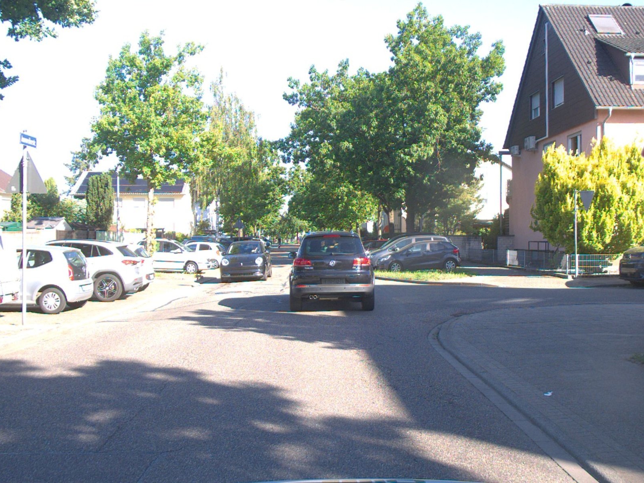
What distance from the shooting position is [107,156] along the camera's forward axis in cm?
2737

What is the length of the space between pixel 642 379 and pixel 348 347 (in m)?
4.07

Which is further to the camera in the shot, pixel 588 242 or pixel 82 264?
pixel 588 242

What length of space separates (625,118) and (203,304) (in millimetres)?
21000

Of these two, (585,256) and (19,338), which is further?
(585,256)

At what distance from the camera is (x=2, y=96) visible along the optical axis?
12.9 metres

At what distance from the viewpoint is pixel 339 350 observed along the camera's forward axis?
9.10m

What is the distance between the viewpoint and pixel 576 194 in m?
23.2

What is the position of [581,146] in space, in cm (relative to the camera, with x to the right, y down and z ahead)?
(1207, -421, 2995)

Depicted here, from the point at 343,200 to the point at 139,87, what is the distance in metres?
44.2

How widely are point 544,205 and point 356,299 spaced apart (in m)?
14.2

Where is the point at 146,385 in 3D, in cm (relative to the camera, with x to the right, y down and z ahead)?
(-187, 147, 702)

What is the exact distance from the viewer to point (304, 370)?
25.4ft

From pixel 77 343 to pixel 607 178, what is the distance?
19.2m

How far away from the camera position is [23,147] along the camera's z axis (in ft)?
38.6

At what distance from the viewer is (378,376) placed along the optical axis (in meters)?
7.42

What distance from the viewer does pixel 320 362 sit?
8231mm

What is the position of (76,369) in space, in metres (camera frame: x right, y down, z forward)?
(-3.02, 1.50, 8.09)

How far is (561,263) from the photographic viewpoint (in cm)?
2603

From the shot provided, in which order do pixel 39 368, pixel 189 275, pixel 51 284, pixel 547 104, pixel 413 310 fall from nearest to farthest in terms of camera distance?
pixel 39 368 < pixel 413 310 < pixel 51 284 < pixel 189 275 < pixel 547 104

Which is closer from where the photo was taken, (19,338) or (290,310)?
(19,338)

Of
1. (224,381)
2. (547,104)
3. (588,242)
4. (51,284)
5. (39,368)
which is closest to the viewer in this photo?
(224,381)

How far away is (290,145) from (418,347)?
3166 centimetres
